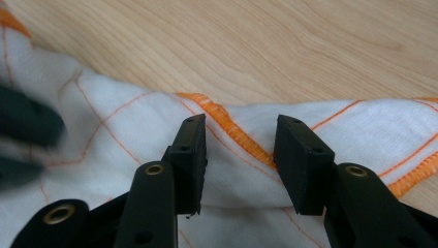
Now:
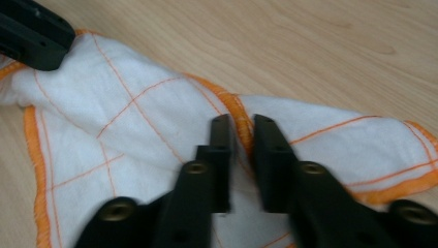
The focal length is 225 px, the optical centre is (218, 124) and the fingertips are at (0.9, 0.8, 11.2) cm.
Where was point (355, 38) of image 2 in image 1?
[412, 64]
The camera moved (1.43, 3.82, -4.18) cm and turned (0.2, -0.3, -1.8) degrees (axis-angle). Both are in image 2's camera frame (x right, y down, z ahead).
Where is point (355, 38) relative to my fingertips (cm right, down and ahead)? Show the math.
In image 1: (412, 64)
Lens distortion: small
With the camera's turn undone = (412, 64) rotated by (-0.2, 0.3, 1.8) degrees = (416, 71)
Parallax in x = 416 - 355 = 61 px
Pixels from centre = 416 - 218 = 198 px
Depth = (focal length · move right - pixels from centre · move ahead) / parallax = (225 · 1.43 - 198 · (-4.18)) / 61 = (321.75 - (-827.64)) / 61 = 1149.39 / 61 = 18.8 cm
Right of the camera ≈ 11.6 cm
Down from the camera ≈ -7.3 cm
From the fingertips = (right, down, depth) - fingertips = (11.6, -7.3, 18.8) - (0.9, 0.8, 11.2) = (10.7, -8.1, 7.6) cm
Between the fingers? no
